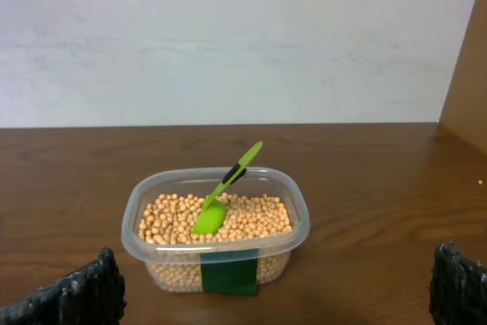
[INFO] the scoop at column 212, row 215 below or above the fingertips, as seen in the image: above
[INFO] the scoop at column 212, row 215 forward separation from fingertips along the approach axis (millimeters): 191
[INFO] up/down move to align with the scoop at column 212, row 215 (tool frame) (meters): 0.10 down
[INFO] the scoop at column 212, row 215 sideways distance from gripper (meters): 0.06 to the left
